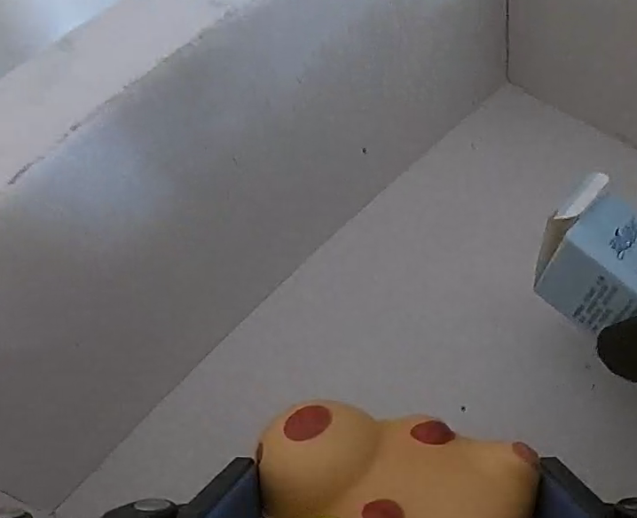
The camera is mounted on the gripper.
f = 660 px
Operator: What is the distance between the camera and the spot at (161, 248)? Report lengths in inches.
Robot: 8.0 inches.
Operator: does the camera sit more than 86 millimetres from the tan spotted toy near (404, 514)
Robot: yes
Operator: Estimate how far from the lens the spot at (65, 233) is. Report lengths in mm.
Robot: That's 174 millimetres.
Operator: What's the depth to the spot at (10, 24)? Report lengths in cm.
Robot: 98.5 centimetres, roughly.
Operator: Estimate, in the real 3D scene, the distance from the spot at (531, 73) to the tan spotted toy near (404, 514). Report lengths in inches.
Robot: Somewhere around 8.9 inches.
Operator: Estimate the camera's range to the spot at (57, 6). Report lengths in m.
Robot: Roughly 1.031 metres from the viewpoint.
